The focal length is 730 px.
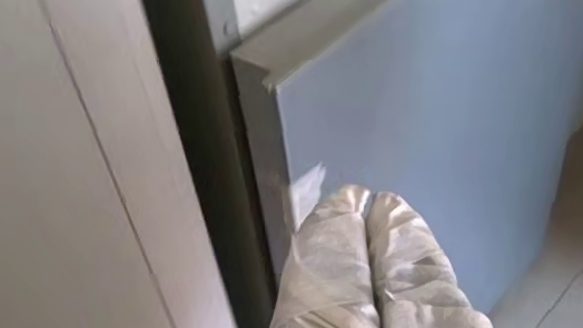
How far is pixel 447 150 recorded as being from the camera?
0.81m

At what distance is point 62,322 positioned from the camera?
581 mm

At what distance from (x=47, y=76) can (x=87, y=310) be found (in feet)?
0.70

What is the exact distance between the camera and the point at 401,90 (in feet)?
2.20

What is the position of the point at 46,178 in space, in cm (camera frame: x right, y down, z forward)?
(-16.9, 1.0, 50.7)

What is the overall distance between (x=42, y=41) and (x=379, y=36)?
26.7 cm

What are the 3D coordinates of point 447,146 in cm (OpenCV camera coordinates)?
(16.7, -1.8, 80.5)

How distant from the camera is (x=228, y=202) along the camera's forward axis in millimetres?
683

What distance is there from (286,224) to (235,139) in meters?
0.09

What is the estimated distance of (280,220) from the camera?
64.2 centimetres

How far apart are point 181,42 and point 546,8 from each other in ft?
1.56

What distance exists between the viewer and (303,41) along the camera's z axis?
0.57 meters

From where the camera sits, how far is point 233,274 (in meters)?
0.78

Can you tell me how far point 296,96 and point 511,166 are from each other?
543 millimetres

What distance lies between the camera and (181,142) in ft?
2.14

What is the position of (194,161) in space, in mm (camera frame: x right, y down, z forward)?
(-89, -1, 663)

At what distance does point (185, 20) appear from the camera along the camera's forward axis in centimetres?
55.3

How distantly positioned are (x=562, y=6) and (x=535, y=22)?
2.54 inches
